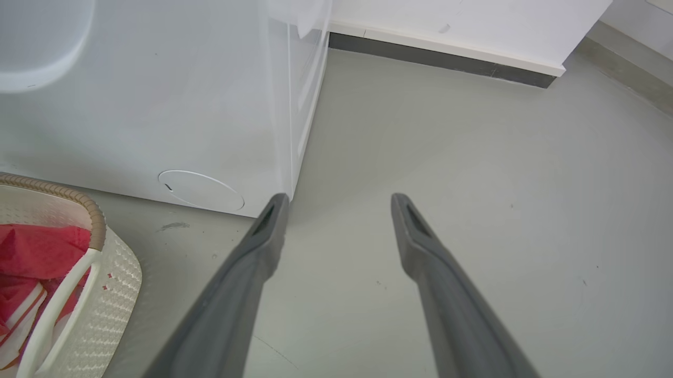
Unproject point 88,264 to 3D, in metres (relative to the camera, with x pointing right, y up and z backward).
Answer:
(-0.235, -0.075, -0.236)

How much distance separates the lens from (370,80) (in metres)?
0.712

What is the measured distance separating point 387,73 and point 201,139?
0.617m

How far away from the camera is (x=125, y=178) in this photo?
1.170 ft

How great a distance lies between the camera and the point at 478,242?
0.468 metres

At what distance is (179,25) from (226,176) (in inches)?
7.18

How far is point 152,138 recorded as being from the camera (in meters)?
0.272

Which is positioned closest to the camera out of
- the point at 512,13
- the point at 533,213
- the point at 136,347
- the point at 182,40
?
the point at 182,40

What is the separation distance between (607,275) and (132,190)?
0.832 m

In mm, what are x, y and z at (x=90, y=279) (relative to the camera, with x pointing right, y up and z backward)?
(-236, -90, -238)

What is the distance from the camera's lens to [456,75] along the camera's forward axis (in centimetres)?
76.5

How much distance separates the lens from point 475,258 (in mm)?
449

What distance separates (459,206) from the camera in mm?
508

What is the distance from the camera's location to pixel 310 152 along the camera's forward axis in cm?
55.1

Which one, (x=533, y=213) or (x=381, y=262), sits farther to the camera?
(x=533, y=213)

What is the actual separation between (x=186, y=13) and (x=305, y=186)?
0.360 meters

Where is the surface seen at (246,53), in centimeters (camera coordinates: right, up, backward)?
(-6.2, 9.3, -18.1)

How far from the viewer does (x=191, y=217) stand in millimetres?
434

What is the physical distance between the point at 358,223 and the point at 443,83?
0.525 metres

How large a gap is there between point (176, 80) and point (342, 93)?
508 millimetres

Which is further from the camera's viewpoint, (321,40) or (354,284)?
(321,40)

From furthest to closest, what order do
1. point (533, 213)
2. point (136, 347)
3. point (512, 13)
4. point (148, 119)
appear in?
point (512, 13)
point (533, 213)
point (136, 347)
point (148, 119)

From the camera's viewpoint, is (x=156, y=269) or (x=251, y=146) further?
(x=156, y=269)
